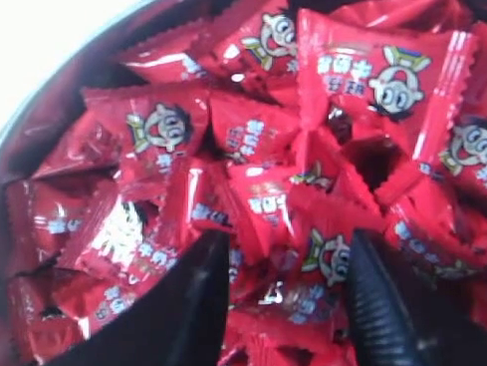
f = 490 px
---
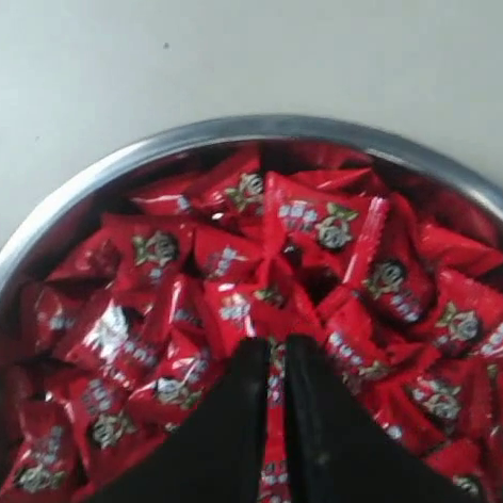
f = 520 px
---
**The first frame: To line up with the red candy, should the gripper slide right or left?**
right

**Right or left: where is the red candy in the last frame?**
left

